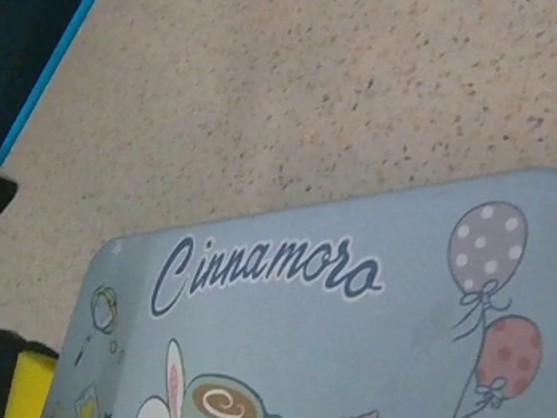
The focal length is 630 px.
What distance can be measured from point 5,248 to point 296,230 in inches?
17.46

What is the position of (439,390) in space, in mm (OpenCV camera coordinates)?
(27, 30, 100)

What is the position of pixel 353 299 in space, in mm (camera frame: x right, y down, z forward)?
(15, 18, 122)

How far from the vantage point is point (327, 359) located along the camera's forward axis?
4.78 inches

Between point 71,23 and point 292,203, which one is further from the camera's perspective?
point 71,23

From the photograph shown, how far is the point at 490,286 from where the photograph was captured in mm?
100

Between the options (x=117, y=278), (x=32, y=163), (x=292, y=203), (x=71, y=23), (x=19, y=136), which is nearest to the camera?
(x=117, y=278)

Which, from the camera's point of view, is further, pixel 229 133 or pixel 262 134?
pixel 229 133

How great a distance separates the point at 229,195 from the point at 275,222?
16.6 centimetres

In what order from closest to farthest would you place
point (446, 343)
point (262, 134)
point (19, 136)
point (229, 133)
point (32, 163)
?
point (446, 343) → point (262, 134) → point (229, 133) → point (32, 163) → point (19, 136)

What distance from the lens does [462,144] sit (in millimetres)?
216

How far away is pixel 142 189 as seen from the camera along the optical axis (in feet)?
1.271

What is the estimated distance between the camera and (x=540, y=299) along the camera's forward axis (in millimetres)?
93

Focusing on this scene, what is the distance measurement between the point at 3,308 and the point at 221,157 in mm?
243

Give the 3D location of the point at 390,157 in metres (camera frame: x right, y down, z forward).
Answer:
(0.044, -0.020, 0.240)

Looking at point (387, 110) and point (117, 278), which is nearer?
point (117, 278)

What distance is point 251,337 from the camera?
0.141 metres

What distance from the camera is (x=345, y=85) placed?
0.914 feet

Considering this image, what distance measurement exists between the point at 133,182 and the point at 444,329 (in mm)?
321

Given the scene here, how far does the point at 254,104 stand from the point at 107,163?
0.153m

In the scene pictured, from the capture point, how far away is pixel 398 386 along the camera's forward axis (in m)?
0.107

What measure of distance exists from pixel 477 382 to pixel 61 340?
13.37 inches

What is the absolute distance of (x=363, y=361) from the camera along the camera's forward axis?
115 mm
